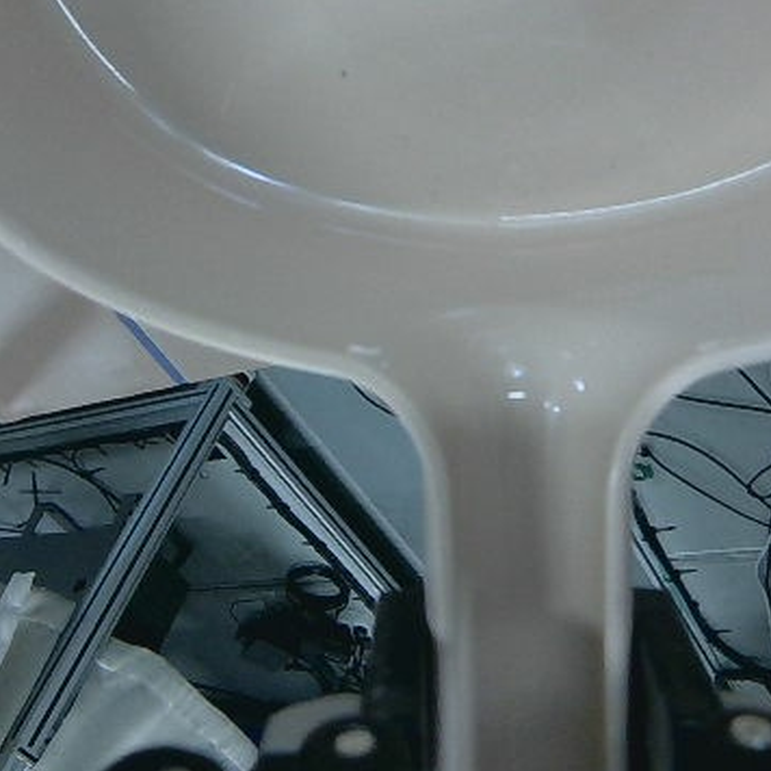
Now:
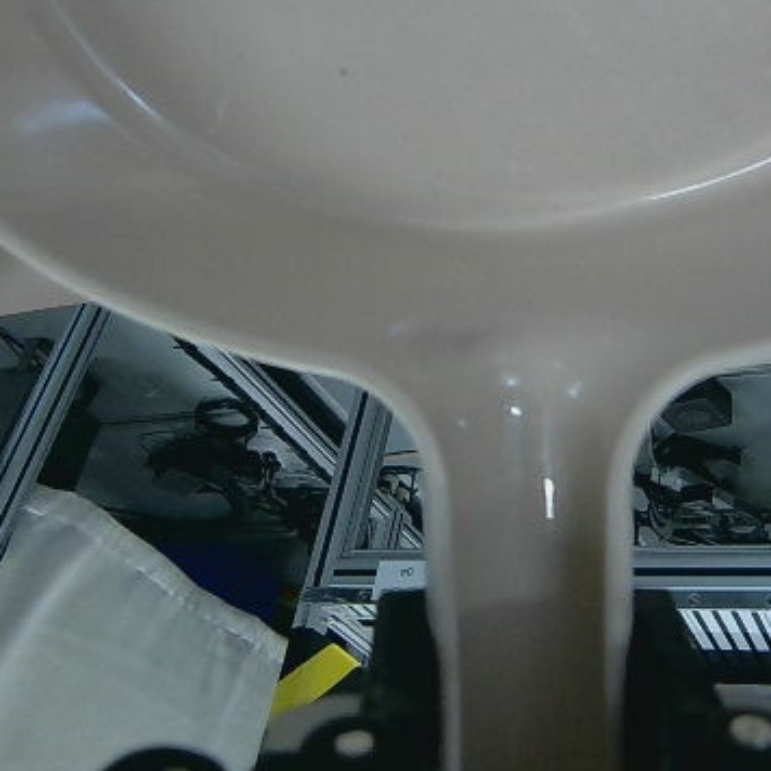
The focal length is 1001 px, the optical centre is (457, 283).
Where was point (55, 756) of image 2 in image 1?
out of view
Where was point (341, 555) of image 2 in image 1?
hidden
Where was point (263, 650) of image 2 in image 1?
out of view
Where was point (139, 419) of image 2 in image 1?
[230, 584]
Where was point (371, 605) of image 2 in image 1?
out of view
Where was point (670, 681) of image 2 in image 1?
on the gripper
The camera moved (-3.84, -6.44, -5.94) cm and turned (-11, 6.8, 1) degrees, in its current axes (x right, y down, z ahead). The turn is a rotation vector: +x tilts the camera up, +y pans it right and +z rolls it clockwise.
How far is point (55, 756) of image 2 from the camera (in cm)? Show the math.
Match in image 1: out of view, so can't triangulate
Estimated depth ≈ 156.3 cm
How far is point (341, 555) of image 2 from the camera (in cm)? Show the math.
Match in image 1: hidden, so can't triangulate
Estimated depth ≈ 124.6 cm
